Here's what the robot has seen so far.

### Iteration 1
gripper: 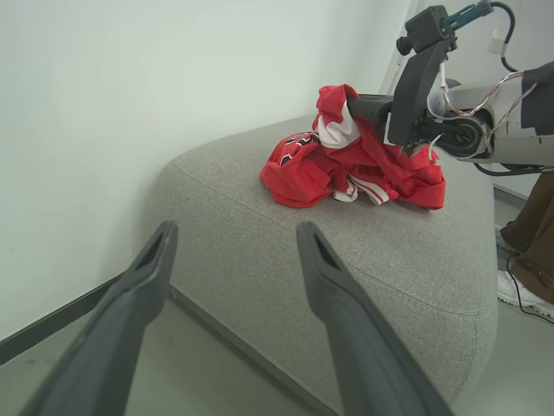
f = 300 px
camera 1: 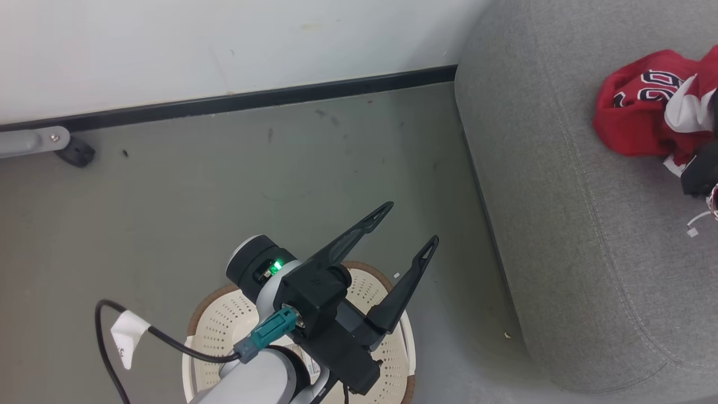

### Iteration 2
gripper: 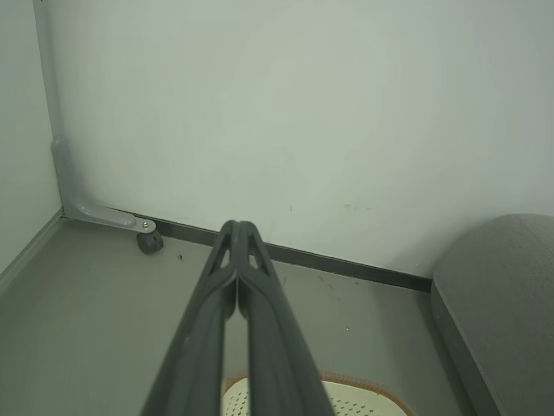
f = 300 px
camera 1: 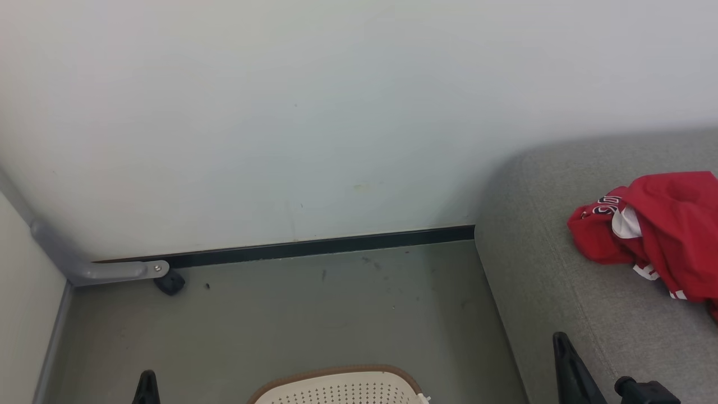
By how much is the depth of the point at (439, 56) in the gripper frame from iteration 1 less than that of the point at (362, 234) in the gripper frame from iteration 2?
43 cm
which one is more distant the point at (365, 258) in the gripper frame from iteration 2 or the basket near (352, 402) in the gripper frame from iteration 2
The point at (365, 258) in the gripper frame from iteration 2
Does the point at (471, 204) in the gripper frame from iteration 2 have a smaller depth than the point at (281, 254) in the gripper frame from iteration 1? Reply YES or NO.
NO
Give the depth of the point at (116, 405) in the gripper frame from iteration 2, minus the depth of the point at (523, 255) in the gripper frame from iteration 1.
-52 cm
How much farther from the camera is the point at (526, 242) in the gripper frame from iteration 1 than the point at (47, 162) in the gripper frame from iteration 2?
44 cm
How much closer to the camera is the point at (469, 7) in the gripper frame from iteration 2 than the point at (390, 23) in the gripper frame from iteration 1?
87 cm
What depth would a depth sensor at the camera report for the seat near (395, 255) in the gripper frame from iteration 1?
39 cm
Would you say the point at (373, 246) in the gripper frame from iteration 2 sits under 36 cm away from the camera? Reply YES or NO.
NO
